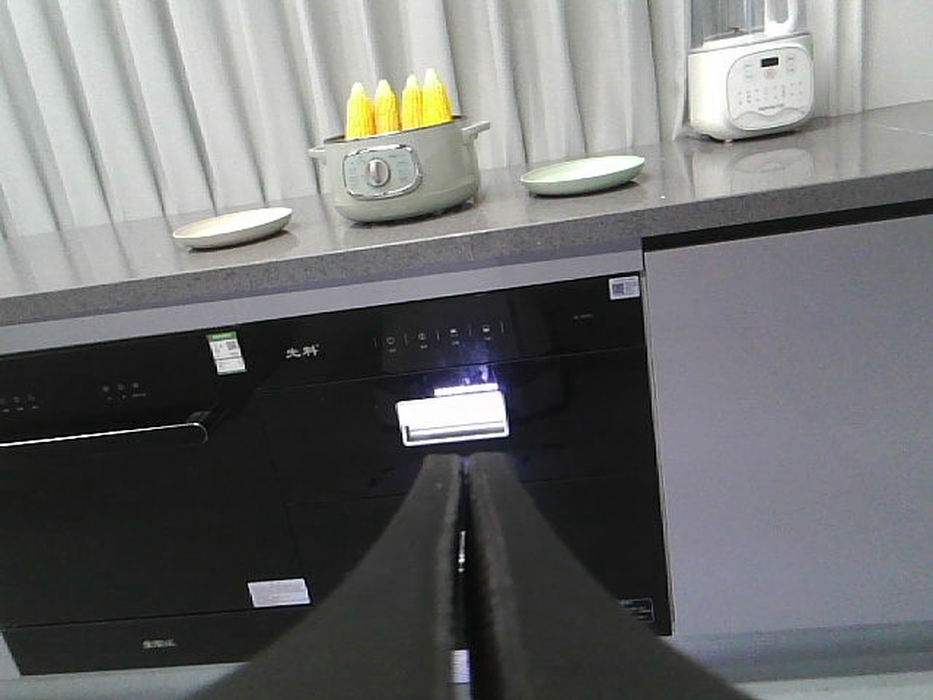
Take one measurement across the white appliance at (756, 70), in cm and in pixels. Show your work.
Actual span ≈ 21.5 cm
Edges: (688, 70), (812, 70)
Span in pixels = 812 - 688 = 124 px
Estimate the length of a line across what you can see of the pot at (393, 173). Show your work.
Actual span ≈ 23.2 cm
Edges: (329, 184), (476, 160)
Span in pixels = √((476 - 329)² + (184 - 160)²) = 149 px
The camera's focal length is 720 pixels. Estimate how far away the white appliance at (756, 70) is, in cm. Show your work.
Depth = focal length × actual span / span in pixels = 720 × 21.5 / 124 = 124.8 cm
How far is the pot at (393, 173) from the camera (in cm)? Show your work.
Depth = focal length × actual span / span in pixels = 720 × 23.2 / 149 = 112.1 cm
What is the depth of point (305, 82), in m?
1.556
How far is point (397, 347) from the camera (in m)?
1.054
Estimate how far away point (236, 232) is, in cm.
113.2
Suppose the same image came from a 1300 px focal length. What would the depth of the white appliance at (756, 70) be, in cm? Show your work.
Depth = focal length × actual span / span in pixels = 1300 × 21.5 / 124 = 225.4 cm
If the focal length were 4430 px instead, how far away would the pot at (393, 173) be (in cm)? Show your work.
Depth = focal length × actual span / span in pixels = 4430 × 23.2 / 149 = 689.8 cm
